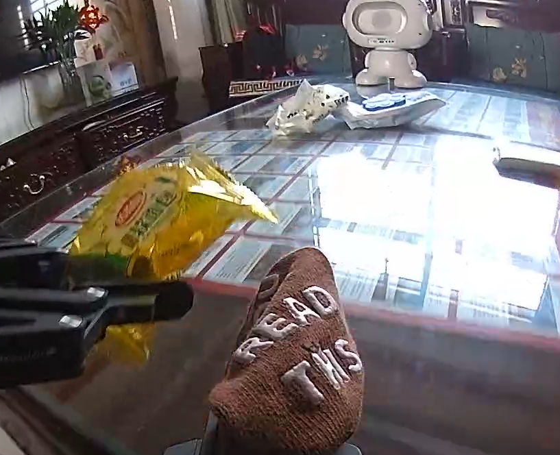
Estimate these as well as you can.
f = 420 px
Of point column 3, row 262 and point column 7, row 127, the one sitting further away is point column 7, row 127.
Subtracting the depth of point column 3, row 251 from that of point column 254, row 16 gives two hundred thirty centimetres.
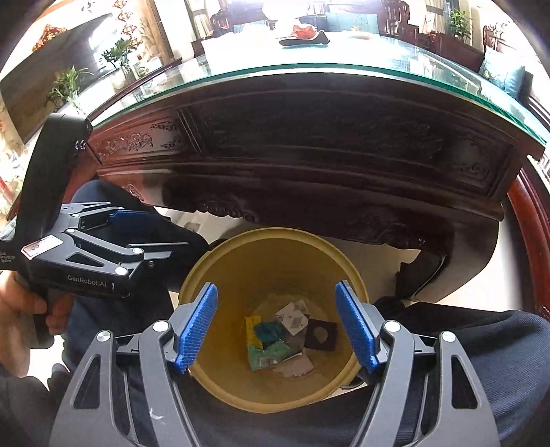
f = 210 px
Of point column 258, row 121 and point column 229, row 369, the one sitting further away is point column 229, row 369.
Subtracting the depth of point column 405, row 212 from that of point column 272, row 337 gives nineteen centimetres.
